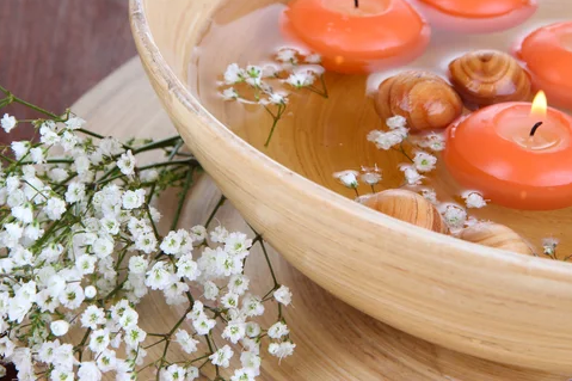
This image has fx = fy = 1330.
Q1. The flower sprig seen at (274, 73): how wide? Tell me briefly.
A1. Maybe 3.1 centimetres.

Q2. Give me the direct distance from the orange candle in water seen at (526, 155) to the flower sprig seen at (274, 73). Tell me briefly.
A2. Best guess: 8.2 centimetres.

